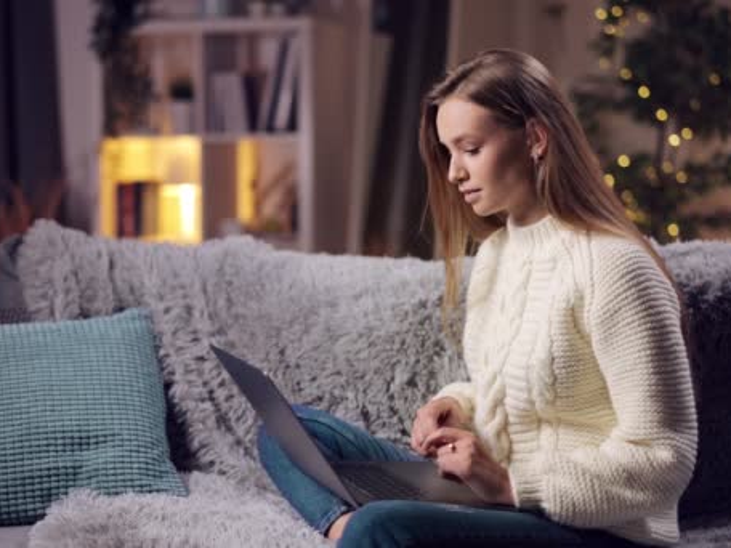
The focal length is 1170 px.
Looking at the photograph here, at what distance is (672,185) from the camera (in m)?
3.91

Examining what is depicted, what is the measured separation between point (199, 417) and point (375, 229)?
2180 millimetres

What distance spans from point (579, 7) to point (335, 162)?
3.53 ft

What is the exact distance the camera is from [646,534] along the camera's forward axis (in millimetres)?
1412

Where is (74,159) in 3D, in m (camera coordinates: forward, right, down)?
(4.71, -1.17, -0.46)

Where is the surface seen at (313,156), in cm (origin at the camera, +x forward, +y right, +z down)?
(408, -18, -41)

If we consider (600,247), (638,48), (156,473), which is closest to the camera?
(600,247)

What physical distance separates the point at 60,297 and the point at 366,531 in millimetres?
930

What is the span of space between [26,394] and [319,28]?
8.41 ft

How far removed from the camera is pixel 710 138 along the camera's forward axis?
4040 mm

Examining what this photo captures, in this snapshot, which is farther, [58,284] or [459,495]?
[58,284]

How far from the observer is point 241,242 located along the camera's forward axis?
7.16 ft

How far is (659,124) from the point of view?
3945mm

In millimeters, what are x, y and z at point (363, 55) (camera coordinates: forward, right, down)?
(4078, -8, -763)

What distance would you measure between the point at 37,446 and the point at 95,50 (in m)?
2.70

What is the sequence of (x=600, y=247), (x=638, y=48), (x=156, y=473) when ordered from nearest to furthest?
(x=600, y=247) < (x=156, y=473) < (x=638, y=48)

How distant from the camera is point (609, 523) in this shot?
1365 millimetres

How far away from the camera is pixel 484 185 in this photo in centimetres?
152

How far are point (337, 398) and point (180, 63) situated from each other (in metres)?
2.69

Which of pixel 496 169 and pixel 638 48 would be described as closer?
pixel 496 169

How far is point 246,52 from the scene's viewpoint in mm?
4251

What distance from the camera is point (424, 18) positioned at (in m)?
4.03

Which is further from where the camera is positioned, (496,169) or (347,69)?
(347,69)
